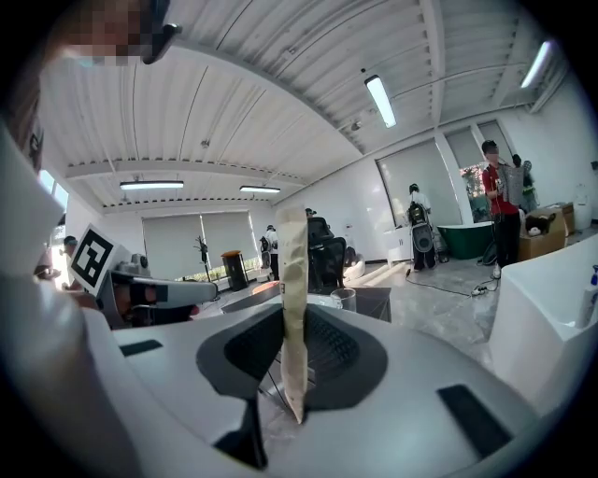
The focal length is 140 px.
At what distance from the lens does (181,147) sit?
1.63 metres

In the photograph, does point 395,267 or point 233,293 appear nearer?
point 395,267

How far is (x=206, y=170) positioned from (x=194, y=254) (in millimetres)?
2562

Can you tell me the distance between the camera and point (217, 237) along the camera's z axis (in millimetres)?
4039

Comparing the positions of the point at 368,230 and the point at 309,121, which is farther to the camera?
the point at 368,230

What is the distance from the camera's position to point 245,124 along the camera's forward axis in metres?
1.70

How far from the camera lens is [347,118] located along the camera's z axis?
1960 millimetres

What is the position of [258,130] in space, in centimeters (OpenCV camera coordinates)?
(-64.9, -171.2, 189.8)

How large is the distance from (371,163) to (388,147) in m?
0.60

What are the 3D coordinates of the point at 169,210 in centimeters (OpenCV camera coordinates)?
(-367.2, -75.1, 314.4)

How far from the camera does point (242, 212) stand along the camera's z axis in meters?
4.62

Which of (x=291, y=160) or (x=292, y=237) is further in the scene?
(x=291, y=160)

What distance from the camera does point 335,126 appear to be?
2026 millimetres

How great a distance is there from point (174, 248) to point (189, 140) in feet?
10.00

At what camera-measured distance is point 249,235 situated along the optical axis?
4649mm

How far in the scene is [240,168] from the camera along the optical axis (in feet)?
9.20

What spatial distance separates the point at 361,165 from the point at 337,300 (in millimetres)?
3863

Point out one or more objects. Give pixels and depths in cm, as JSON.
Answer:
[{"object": "flat beige paper packet", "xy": [291, 281], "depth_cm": 8.9}]
